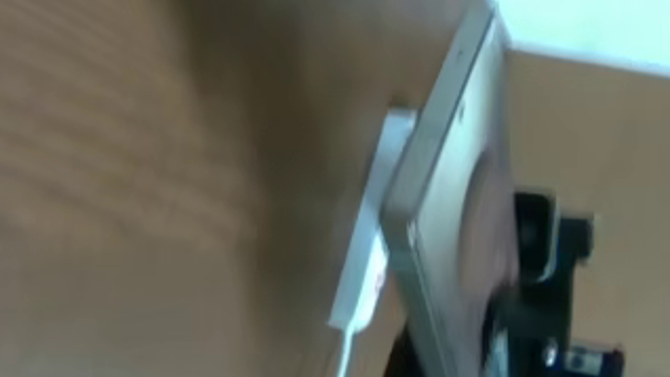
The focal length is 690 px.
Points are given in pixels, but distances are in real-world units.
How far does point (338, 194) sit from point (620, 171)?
549 millimetres

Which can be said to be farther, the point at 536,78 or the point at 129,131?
the point at 536,78

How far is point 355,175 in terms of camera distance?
2.054 feet

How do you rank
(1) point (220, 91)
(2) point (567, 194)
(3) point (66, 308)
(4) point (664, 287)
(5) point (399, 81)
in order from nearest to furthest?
1. (3) point (66, 308)
2. (1) point (220, 91)
3. (5) point (399, 81)
4. (4) point (664, 287)
5. (2) point (567, 194)

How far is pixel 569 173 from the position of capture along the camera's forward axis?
99.3 cm

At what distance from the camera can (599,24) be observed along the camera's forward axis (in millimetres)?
865

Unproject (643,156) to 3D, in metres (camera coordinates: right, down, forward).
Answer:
(0.448, -0.046, 0.956)

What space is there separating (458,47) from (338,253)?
48.1 cm

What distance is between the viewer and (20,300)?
307 millimetres

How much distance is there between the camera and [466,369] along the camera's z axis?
0.693 feet

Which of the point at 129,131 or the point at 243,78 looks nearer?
the point at 129,131

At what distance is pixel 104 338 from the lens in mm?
364

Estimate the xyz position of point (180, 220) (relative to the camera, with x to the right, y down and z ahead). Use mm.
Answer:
(-87, 18, 401)

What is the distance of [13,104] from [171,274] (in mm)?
153

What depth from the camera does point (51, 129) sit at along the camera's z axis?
0.301 m

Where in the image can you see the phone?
[445,239]

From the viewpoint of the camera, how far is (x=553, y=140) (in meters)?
1.013

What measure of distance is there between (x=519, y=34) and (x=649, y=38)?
0.204 meters
